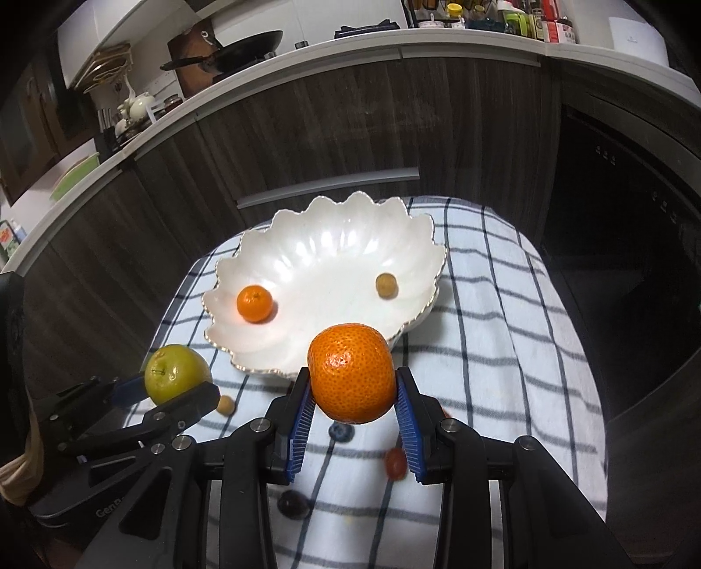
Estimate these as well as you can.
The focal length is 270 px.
Is the large orange @ column 349, row 358 small enough across to fit a 80 millimeters opening? yes
Would you say the blueberry @ column 293, row 504 or the white scalloped bowl @ column 320, row 259 is farther from the camera? The white scalloped bowl is farther.
Estimate the camera's range to the small brown longan @ column 385, row 283. That's 299 millimeters.
